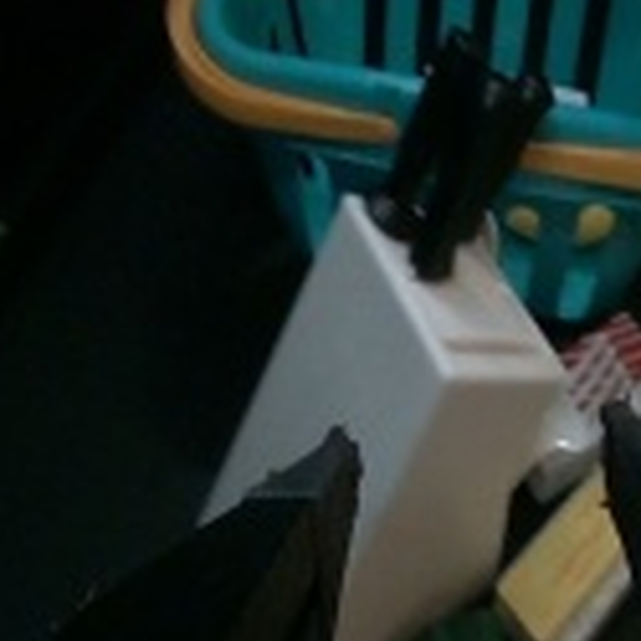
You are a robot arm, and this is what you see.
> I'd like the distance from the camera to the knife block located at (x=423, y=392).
24.6 cm
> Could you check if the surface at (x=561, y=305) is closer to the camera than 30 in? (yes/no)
yes
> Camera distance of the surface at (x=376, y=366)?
26.2 cm
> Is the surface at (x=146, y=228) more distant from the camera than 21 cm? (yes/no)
yes
